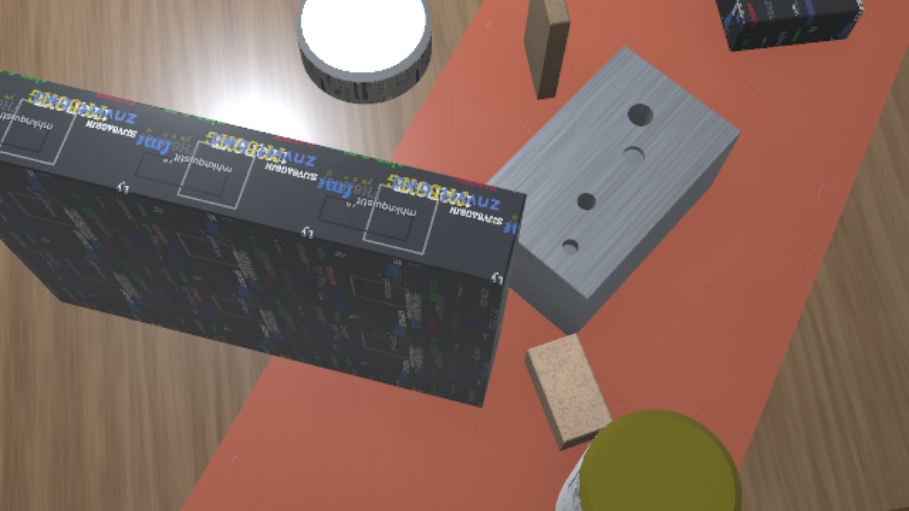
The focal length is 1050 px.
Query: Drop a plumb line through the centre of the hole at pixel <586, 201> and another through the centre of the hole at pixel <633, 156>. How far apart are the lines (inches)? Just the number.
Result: 1.5
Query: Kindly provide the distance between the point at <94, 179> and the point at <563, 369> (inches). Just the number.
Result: 10.8
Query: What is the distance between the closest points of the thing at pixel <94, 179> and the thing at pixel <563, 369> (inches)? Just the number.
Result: 0.7
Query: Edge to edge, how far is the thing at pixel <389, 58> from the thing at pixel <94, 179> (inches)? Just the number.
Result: 5.1
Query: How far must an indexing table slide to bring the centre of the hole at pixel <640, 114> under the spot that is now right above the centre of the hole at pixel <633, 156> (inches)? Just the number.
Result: 1.1
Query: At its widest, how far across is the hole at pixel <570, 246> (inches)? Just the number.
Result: 0.4
